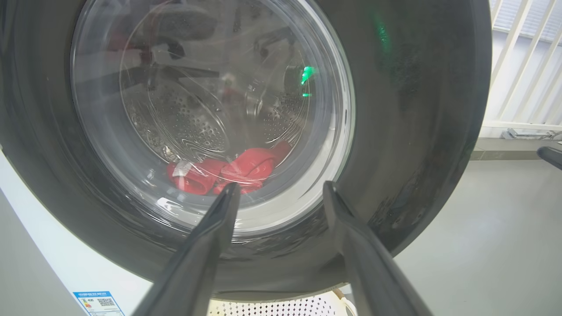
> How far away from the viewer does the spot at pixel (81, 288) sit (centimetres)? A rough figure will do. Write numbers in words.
thirty-seven centimetres
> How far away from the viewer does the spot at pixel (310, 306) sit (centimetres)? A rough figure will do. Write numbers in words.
forty-four centimetres
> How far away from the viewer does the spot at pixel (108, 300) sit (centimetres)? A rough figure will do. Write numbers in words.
thirty-nine centimetres
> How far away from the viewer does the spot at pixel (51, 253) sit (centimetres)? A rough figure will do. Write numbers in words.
thirty-two centimetres
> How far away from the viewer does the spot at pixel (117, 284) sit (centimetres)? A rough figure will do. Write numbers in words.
thirty-seven centimetres
